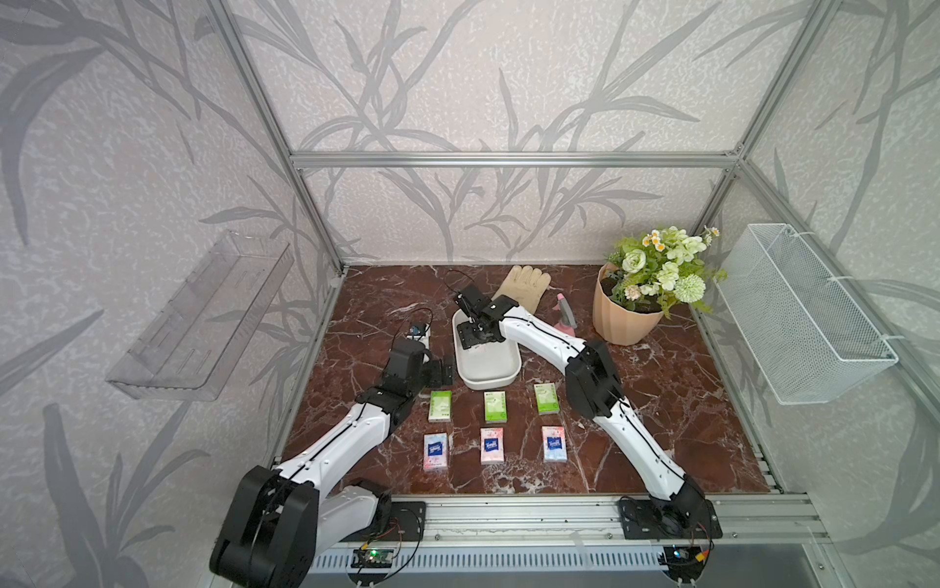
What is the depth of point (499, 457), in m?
0.810
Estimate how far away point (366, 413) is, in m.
0.580
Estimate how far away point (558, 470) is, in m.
0.819
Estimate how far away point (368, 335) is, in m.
1.047
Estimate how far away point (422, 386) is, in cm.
73.6
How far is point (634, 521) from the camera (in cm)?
74.3
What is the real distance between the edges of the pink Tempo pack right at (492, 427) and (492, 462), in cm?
7.6
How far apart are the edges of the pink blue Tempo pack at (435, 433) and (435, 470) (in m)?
0.079
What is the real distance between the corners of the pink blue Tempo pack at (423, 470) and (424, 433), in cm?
7.9
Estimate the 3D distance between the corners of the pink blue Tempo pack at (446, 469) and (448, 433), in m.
0.075
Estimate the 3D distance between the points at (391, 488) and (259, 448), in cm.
35.0
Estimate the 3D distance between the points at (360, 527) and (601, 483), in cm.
50.2
